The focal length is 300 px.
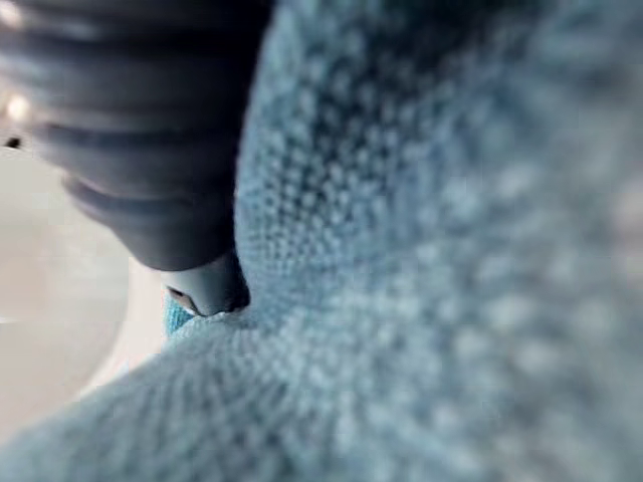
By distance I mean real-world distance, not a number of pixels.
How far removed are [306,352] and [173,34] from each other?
0.058m

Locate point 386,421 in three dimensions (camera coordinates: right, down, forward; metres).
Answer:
(0.011, 0.026, 0.046)

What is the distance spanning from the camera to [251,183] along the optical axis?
6.1cm

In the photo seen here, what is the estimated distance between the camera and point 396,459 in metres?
0.043

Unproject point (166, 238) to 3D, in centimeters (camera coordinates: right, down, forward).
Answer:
(-3.4, -0.3, 7.0)

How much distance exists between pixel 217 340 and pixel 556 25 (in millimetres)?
73

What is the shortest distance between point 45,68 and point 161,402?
0.179ft

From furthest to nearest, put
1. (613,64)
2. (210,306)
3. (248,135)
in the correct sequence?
1. (210,306)
2. (248,135)
3. (613,64)

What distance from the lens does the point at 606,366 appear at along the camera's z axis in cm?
4.4

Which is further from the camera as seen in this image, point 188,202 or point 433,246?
point 188,202

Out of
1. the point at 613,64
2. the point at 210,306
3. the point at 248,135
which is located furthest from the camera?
the point at 210,306

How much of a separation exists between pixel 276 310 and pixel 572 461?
51mm

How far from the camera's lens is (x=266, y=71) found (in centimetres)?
5.1

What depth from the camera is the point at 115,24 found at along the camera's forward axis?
47 millimetres

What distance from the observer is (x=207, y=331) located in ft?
0.234

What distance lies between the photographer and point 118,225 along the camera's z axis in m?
0.070

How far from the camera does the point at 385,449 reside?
43mm

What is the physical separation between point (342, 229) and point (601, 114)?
38 mm

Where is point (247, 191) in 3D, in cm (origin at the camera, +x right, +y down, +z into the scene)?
(-1.4, -1.3, 6.2)

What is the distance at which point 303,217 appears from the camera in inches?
2.33

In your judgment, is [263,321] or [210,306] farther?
[210,306]

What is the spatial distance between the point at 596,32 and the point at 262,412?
64 millimetres

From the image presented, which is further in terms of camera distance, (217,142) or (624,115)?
(217,142)
